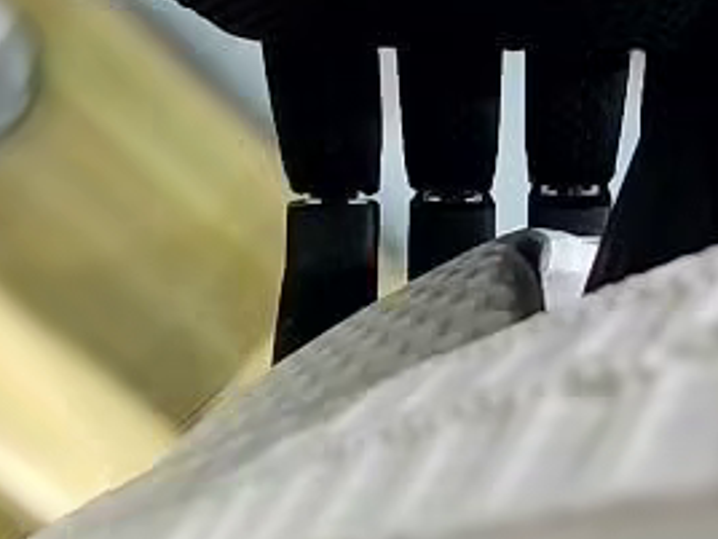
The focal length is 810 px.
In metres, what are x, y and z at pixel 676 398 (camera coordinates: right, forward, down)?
(0.018, 0.043, 0.007)

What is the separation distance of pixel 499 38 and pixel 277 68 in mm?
52

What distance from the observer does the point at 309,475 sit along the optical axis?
69 mm

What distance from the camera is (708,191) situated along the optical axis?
0.066 metres

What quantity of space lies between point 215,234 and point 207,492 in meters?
0.504

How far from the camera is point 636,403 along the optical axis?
0.046m

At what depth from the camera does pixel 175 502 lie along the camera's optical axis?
0.278 ft

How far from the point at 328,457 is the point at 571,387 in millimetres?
25

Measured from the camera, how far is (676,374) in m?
0.045

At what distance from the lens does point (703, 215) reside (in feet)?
0.217

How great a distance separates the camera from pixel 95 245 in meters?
0.521

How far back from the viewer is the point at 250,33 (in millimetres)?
85

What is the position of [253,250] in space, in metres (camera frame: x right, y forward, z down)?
(-0.069, 0.585, -0.014)

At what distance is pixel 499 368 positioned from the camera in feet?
0.193

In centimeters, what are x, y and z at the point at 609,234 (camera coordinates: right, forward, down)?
(2.5, 7.8, -0.3)
